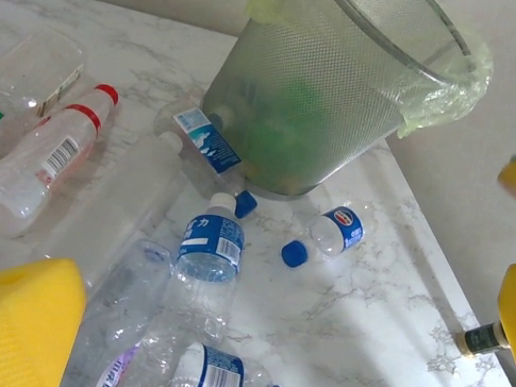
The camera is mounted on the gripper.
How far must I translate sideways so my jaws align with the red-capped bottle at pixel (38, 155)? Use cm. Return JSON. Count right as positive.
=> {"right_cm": -22.4}
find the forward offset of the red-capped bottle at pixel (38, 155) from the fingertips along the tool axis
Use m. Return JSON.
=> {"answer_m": 0.243}
